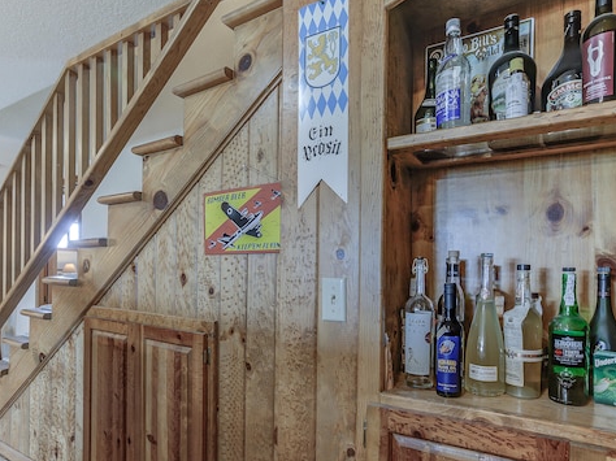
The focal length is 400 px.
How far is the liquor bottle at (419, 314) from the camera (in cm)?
108.8
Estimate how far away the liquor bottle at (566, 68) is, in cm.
94.7
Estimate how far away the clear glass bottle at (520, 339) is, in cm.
98.9
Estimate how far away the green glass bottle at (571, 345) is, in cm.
92.9
